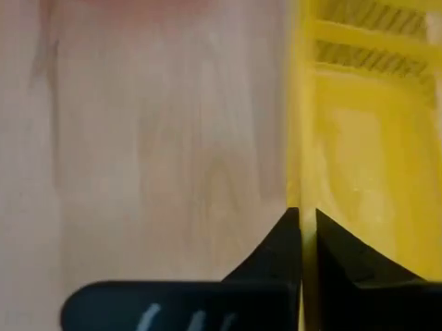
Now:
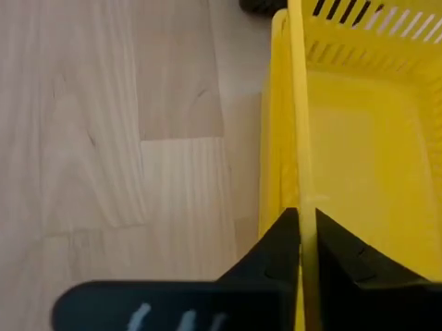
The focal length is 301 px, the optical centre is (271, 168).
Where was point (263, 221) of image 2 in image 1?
hidden
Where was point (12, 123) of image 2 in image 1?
[192, 193]
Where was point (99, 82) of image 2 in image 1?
[236, 163]
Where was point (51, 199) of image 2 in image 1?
[216, 242]
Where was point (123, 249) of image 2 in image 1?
hidden
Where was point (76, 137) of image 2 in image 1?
[226, 201]
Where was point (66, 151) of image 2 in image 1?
[222, 210]
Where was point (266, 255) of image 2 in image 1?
on the gripper
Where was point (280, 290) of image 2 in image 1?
on the gripper
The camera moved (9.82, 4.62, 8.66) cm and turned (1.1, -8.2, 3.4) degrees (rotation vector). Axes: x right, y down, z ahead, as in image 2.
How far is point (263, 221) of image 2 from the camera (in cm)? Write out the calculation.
Match in image 1: hidden, so can't triangulate
Estimated depth ≈ 16.4 cm
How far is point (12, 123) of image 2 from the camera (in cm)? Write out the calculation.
Match in image 1: (192, 193)
Lens distortion: small
Corrected for the turn = (192, 193) rotated by (-1.1, 8.2, -3.4) degrees = (238, 201)
Parallax in x = 238 − 12 = 226 px
Pixels from centre = 238 − 271 = -33 px
Depth = (focal length × move right − pixels from centre × move ahead) / parallax = (301 × 9.82 − (-33) × 8.66) / 226 = (2955.82 − (-285.78)) / 226 = 3241.6 / 226 = 14.3 cm
